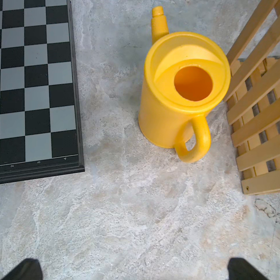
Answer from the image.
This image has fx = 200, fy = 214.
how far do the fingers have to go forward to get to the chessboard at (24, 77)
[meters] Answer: 0.25m.
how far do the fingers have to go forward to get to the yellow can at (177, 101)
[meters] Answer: 0.14m.
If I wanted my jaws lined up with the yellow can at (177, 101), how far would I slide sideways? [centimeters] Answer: Right 5cm.
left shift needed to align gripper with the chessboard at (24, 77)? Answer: Yes.
